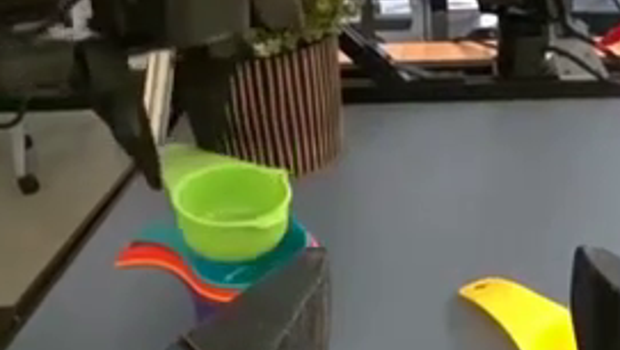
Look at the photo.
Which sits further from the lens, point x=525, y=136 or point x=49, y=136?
It would be point x=49, y=136.

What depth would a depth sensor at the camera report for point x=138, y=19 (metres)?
It's 0.400 metres away.

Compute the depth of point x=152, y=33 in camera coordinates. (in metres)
Point x=152, y=33 sits about 0.401 metres away.

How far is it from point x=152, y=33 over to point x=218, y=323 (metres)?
~0.339 metres

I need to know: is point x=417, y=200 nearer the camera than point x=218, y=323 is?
No.

